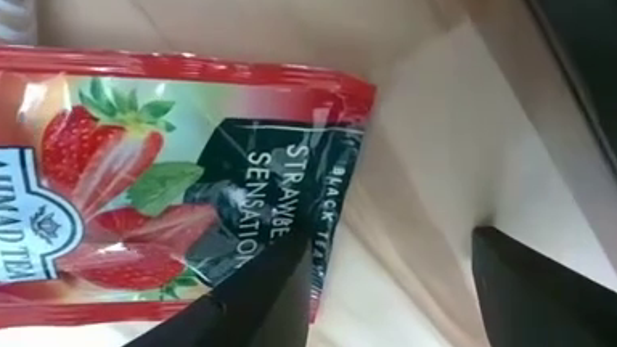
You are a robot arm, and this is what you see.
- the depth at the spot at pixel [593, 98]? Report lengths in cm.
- The spot at pixel [593, 98] appears at a camera distance of 7.8 cm.
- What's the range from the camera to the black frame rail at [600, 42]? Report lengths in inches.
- The black frame rail at [600, 42] is at a depth of 2.9 in.
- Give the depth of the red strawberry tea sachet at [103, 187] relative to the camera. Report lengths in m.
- The distance between the lens and the red strawberry tea sachet at [103, 187] is 0.089 m.
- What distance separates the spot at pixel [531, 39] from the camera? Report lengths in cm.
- The spot at pixel [531, 39] sits 7.3 cm from the camera.
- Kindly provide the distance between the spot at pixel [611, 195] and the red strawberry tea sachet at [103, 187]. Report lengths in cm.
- The straight-line distance between the spot at pixel [611, 195] and the red strawberry tea sachet at [103, 187] is 8.7 cm.
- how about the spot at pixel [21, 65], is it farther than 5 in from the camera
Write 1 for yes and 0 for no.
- 0
